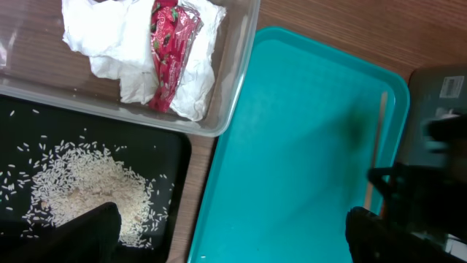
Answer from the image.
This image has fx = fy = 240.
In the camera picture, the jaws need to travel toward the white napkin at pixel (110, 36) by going up.
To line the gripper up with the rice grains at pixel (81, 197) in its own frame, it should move 197 mm to the left and 137 mm down.
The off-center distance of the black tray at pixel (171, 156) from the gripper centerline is 86 mm to the left.
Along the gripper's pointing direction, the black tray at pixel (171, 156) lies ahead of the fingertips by 211 mm.
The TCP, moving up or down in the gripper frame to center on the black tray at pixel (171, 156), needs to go 104 mm down.
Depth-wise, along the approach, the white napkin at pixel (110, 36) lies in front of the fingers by 238 mm.
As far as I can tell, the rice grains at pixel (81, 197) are 304 mm from the camera.
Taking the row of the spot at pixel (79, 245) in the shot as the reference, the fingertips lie above it.
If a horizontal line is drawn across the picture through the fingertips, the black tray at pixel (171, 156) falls above it.
